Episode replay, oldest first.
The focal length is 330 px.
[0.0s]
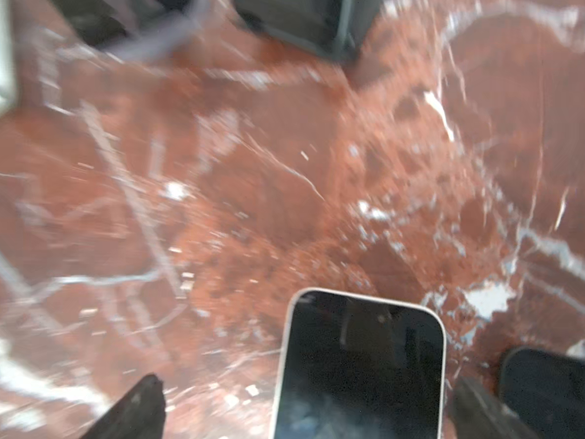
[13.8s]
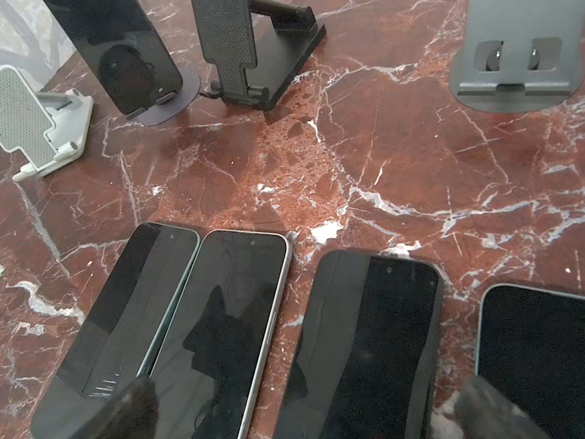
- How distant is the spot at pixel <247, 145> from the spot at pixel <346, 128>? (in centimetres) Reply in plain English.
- The straight-line distance between the spot at pixel <346, 128> and the spot at pixel <247, 145> is 9.0 cm.
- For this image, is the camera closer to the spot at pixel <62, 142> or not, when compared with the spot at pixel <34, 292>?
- no
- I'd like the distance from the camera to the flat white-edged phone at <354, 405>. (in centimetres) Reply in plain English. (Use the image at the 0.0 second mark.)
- The picture puts the flat white-edged phone at <354, 405> at a depth of 15.2 cm.
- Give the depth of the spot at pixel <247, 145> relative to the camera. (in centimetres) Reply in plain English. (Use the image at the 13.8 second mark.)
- The z-distance from the camera to the spot at pixel <247, 145> is 29.6 cm.
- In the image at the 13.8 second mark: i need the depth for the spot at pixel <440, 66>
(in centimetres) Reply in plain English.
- Looking through the camera, the spot at pixel <440, 66> is about 25.8 cm away.
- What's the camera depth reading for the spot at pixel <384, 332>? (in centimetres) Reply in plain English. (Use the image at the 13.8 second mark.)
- In camera coordinates, the spot at pixel <384, 332> has a depth of 17.7 cm.
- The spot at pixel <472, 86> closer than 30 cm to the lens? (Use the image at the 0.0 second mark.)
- yes
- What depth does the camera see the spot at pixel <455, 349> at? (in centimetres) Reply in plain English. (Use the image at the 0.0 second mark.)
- Along the camera's viewing axis, the spot at pixel <455, 349> is 15.5 cm out.
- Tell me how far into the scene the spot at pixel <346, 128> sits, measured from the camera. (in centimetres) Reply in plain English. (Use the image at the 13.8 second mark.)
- The spot at pixel <346, 128> sits 26.3 cm from the camera.
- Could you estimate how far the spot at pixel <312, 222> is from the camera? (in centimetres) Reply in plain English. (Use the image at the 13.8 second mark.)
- The distance from the camera to the spot at pixel <312, 222> is 23.4 cm.
